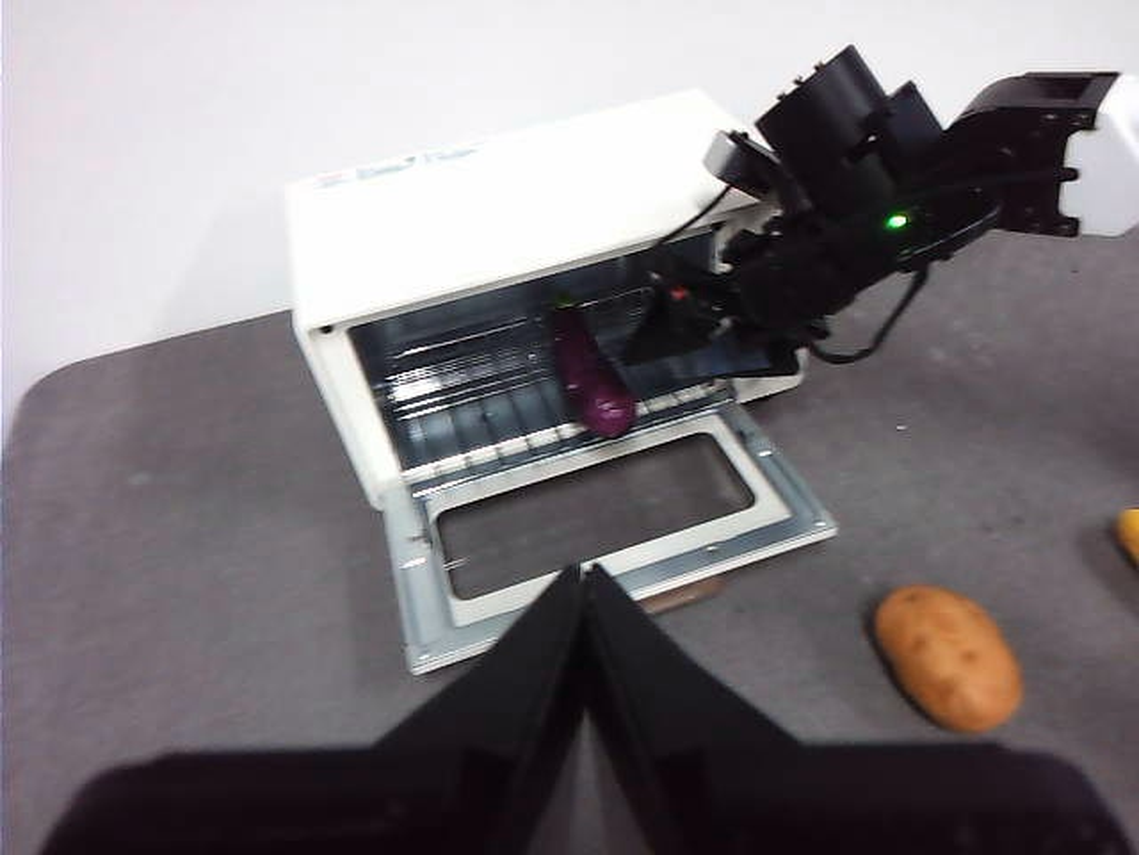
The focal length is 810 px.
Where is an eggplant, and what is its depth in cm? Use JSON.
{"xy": [591, 374], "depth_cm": 56.9}
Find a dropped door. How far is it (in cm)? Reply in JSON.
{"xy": [588, 533], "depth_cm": 61.9}
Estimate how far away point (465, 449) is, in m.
0.636
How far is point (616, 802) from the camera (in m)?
0.097
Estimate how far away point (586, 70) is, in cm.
82.2
